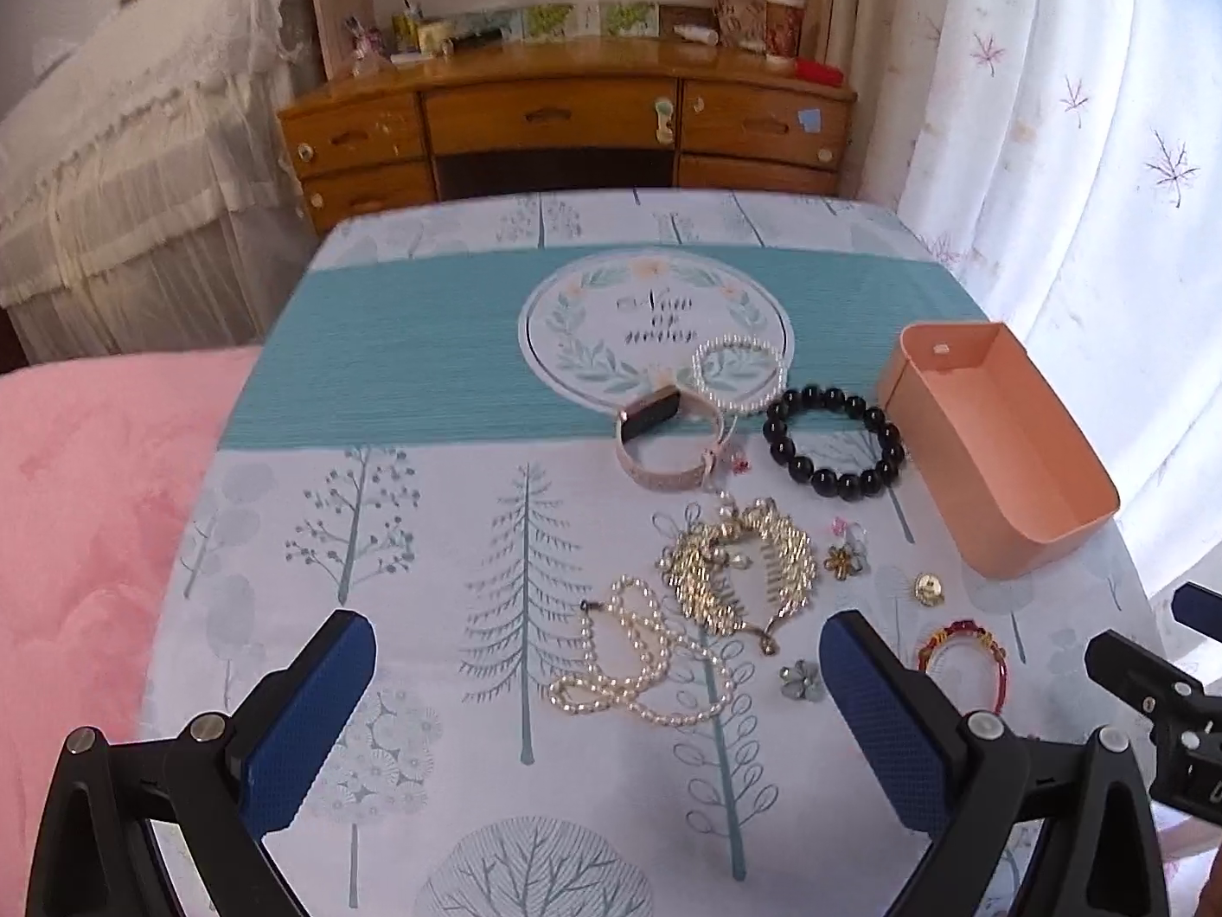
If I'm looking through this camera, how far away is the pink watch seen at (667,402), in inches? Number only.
12.2

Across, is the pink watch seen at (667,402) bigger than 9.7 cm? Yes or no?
No

